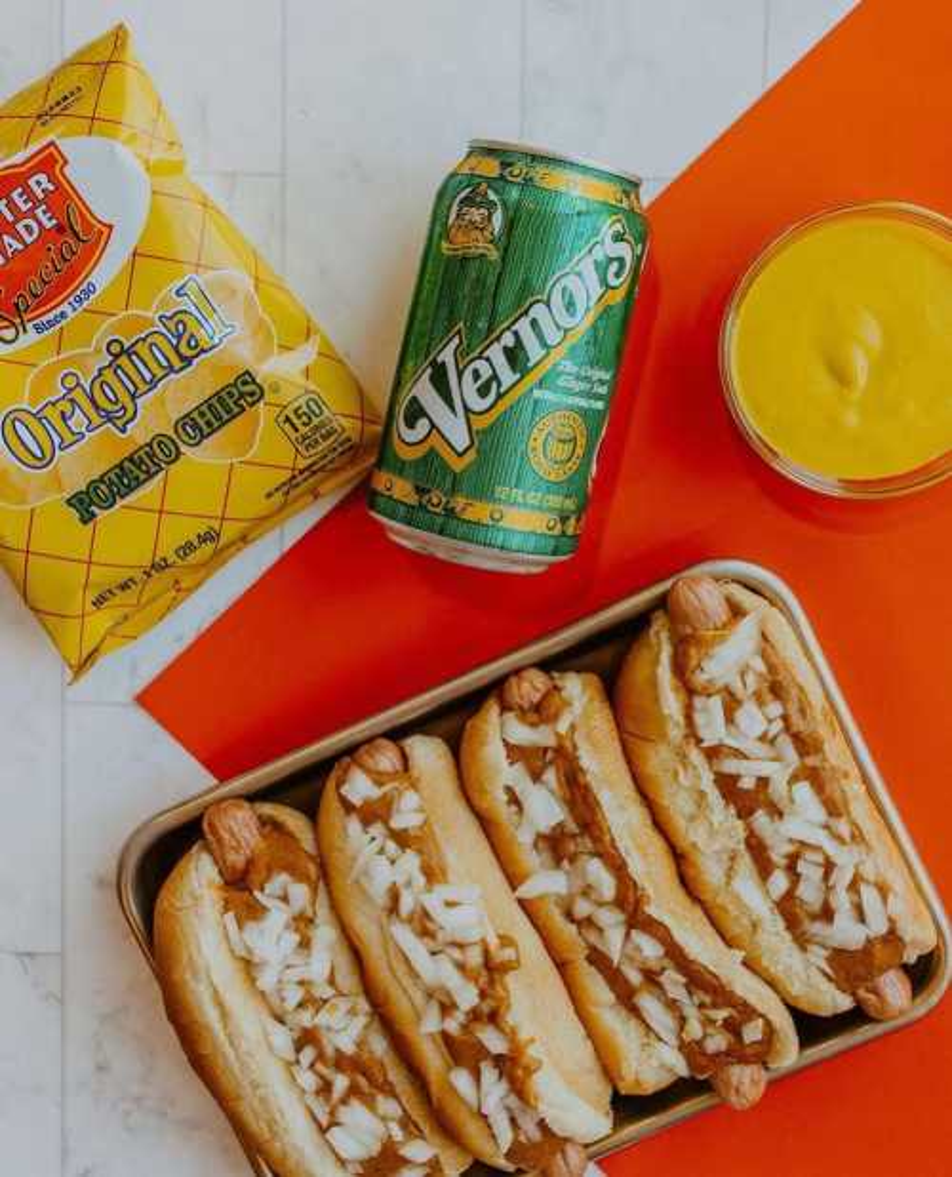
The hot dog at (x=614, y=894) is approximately 4.5cm in width.
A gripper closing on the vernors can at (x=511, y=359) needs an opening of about 6.2cm.
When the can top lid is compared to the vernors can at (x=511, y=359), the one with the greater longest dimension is the vernors can.
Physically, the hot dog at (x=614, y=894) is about 14.9cm in length.
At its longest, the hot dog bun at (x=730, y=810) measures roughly 14.3cm.
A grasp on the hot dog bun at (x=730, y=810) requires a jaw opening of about 6.0cm.
